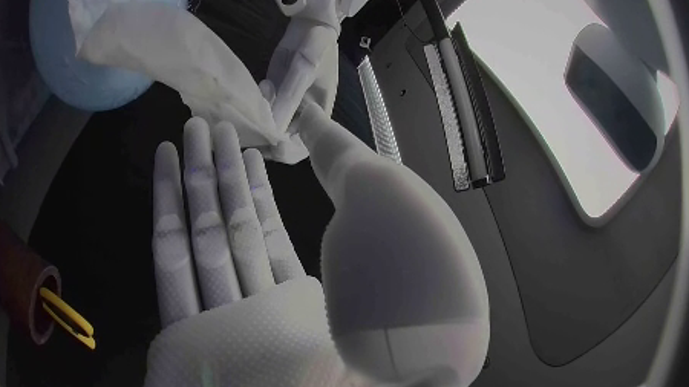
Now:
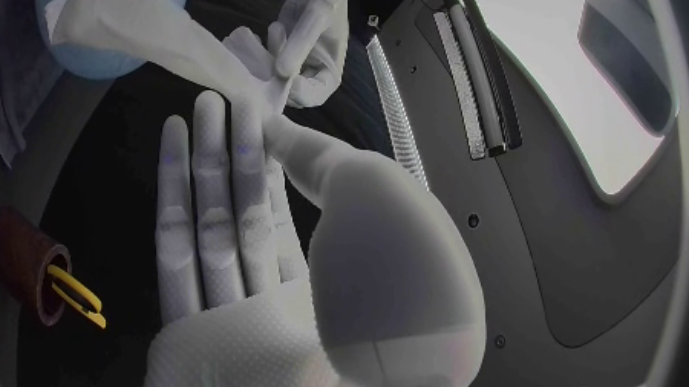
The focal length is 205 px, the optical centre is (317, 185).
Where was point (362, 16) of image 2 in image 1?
[354, 37]
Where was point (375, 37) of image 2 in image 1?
[367, 58]
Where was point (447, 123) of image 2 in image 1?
[435, 147]
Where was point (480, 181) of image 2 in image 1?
[465, 205]
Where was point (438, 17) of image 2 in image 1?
[428, 49]
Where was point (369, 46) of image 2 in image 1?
[360, 67]
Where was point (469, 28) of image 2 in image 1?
[457, 62]
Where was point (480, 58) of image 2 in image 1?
[466, 92]
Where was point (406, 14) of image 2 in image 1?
[398, 38]
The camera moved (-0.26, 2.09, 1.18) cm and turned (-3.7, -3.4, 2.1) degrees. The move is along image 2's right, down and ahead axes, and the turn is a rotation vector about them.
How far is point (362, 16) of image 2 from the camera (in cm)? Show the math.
Same point in image 1: (354, 37)
Lens distortion: too large to triangulate
Depth by eye ~ 252.1 cm
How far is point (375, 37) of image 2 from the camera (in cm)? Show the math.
Same point in image 1: (367, 58)
Lens distortion: too large to triangulate
Depth by eye ~ 261.9 cm
